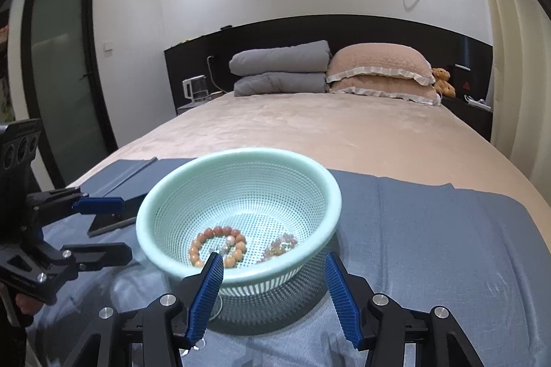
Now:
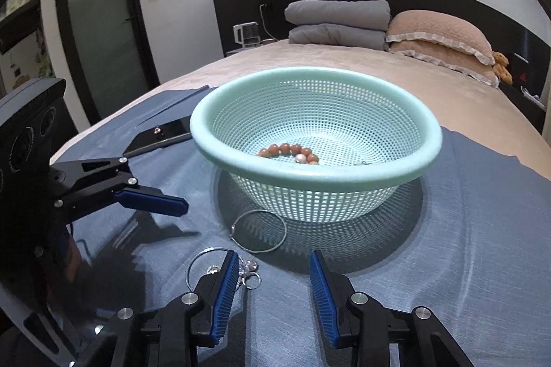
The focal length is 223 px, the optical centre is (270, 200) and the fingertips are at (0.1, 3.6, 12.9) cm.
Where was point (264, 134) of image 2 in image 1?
[201, 217]
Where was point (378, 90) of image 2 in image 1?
[292, 165]
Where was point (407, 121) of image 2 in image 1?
[317, 191]
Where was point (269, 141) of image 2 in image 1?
[206, 222]
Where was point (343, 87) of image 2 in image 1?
[264, 165]
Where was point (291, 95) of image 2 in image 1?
[222, 178]
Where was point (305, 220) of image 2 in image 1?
[232, 296]
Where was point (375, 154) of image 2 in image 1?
[296, 223]
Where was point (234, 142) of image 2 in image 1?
[175, 232]
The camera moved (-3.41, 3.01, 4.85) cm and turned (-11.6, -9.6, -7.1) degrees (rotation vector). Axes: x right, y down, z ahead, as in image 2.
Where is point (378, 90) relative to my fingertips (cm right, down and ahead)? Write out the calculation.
Same point in image 1: (292, 165)
Lens distortion: too large to triangulate
Depth by eye ≈ 19.9 cm
Right of the camera ≈ 11.6 cm
Down from the camera ≈ -11.9 cm
Offset = (right, down, depth) - fingertips = (11.6, -11.9, 19.9) - (0.1, 3.6, 12.9) = (11.5, -15.5, 7.0) cm
Between the fingers? no
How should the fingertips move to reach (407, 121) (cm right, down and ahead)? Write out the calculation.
Same point in image 1: (317, 191)
Lens distortion: too large to triangulate
Depth by eye ≈ 17.3 cm
Right of the camera ≈ 13.0 cm
Down from the camera ≈ -7.6 cm
Offset = (right, down, depth) - fingertips = (13.0, -7.6, 17.3) - (0.1, 3.6, 12.9) = (12.9, -11.2, 4.4) cm
Between the fingers? no
